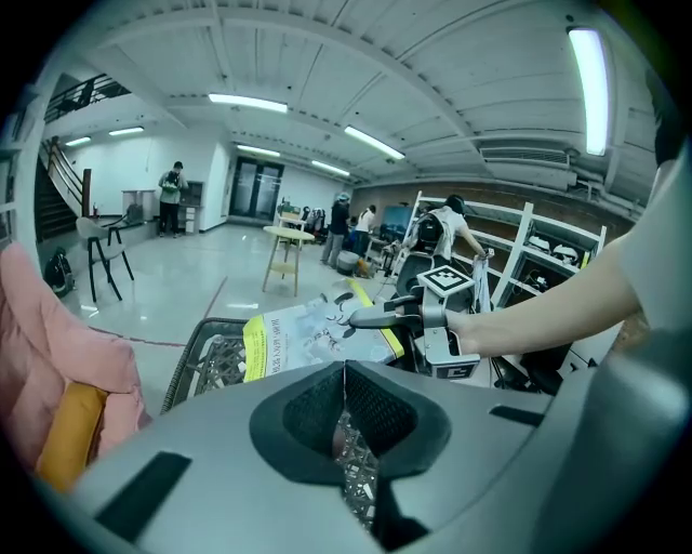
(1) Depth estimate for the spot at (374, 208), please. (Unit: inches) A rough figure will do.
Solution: Around 154 in
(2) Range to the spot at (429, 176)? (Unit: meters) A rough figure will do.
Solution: Around 3.50 m
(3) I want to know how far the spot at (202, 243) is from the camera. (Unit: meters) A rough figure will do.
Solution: Around 2.80 m
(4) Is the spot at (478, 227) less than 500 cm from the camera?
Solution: Yep
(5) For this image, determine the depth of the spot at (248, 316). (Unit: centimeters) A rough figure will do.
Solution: Around 140 cm
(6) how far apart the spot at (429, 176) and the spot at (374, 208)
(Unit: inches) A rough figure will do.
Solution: Around 66 in
